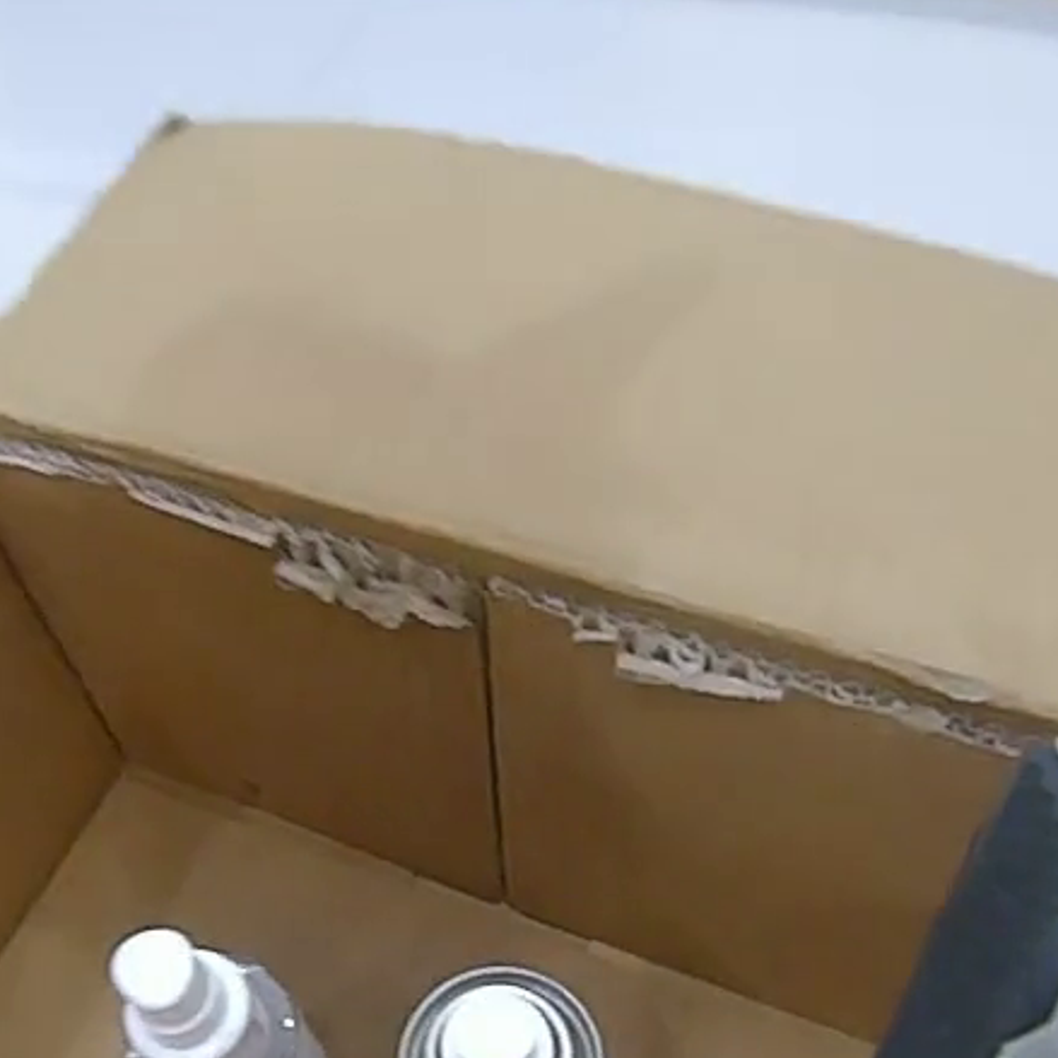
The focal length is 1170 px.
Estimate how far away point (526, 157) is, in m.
0.30
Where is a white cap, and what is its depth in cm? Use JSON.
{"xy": [502, 1047], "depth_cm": 24.8}
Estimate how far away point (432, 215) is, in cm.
29.4
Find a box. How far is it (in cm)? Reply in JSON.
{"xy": [406, 560], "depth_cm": 25.3}
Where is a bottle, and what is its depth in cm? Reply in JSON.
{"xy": [225, 1054], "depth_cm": 24.2}
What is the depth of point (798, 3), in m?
1.72
